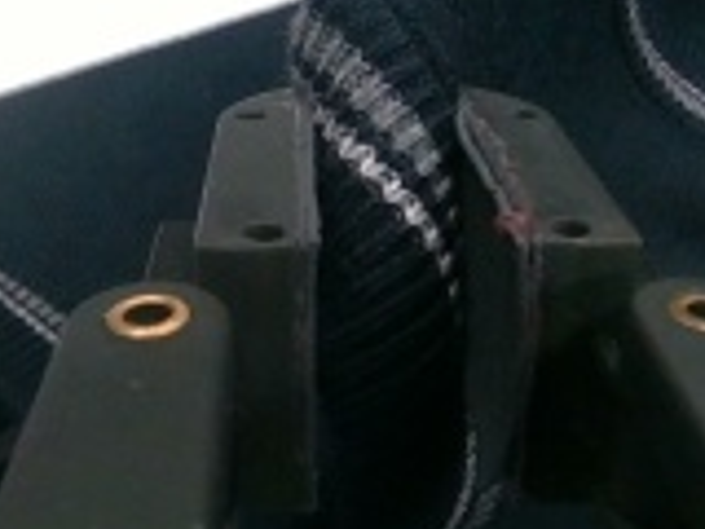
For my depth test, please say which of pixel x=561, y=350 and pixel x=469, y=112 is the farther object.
Pixel x=469, y=112.
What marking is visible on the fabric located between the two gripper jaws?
The fabric bears light-coloured, zigzag-like lines of stitching.
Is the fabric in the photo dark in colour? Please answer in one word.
Yes
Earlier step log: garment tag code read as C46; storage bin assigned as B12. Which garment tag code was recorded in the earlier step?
Tag code C46
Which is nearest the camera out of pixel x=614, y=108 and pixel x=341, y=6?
Pixel x=341, y=6.
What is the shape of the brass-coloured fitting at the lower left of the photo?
It is a round ring with a hole in its centre.
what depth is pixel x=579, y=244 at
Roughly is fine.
87 millimeters.
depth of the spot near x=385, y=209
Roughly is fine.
114 millimeters.
